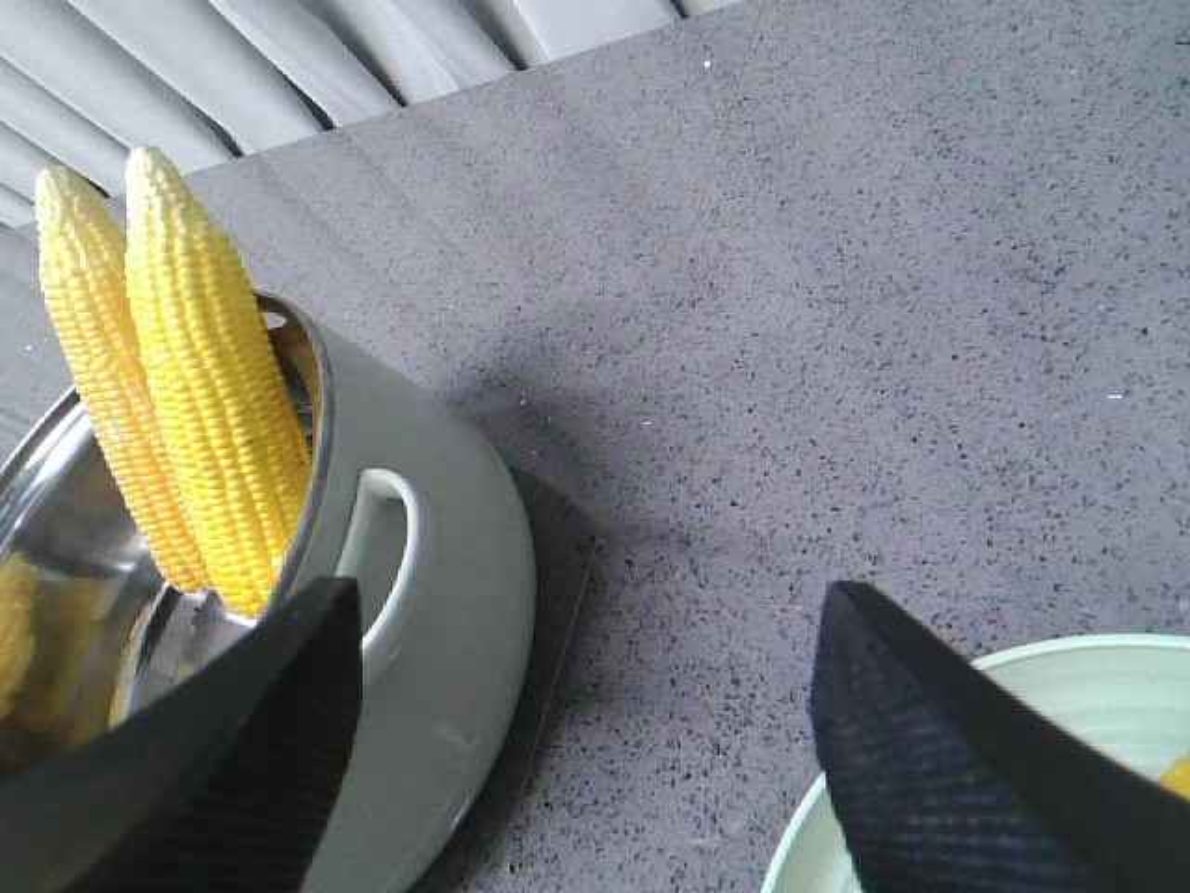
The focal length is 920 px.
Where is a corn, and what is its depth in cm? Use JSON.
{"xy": [80, 237], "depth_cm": 34.2}
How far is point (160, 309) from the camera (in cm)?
32.0
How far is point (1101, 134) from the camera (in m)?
0.357
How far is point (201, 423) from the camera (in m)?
0.329
